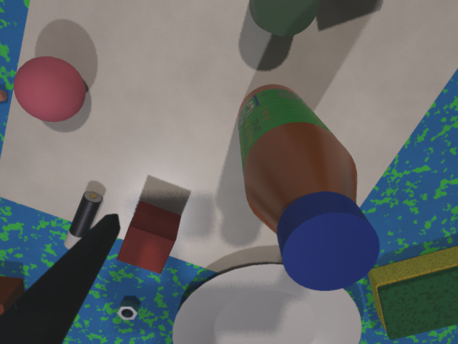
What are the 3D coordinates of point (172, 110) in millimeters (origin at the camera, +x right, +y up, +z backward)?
(-39, 43, -240)

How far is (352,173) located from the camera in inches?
5.25

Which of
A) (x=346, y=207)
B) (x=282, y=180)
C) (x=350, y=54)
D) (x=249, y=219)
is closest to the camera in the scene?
(x=346, y=207)

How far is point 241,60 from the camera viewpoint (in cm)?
22.6

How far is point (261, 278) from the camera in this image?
0.290 meters

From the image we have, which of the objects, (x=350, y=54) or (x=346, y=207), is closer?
(x=346, y=207)

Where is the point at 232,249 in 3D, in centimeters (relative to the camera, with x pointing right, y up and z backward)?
(0.3, -6.5, -29.0)

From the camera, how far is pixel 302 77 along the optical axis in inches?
9.09

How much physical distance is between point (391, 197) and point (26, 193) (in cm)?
28.7

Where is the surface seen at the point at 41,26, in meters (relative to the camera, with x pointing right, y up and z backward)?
(-0.119, 0.092, -0.217)

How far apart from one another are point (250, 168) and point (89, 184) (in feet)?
0.552

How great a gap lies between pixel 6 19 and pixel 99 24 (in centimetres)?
5.9

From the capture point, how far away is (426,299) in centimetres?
27.9

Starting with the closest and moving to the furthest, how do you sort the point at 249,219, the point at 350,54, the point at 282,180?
the point at 282,180
the point at 350,54
the point at 249,219

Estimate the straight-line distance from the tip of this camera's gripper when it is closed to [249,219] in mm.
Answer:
181

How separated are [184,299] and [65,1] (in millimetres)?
252

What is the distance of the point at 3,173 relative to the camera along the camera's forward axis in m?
0.259

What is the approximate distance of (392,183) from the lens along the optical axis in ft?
0.871

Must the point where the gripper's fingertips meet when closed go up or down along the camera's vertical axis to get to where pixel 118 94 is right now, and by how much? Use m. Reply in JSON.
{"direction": "up", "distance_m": 0.067}

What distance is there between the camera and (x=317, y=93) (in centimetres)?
23.6

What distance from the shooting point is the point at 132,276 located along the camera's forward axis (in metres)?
0.302

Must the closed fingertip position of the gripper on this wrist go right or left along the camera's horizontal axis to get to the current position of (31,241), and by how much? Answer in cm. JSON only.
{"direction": "left", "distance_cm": 18.6}

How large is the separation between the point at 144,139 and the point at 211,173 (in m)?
0.055

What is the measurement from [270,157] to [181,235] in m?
0.170

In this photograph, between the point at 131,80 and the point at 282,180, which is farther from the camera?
the point at 131,80

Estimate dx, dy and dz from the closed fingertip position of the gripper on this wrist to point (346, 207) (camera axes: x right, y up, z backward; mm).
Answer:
(15, 4, -5)
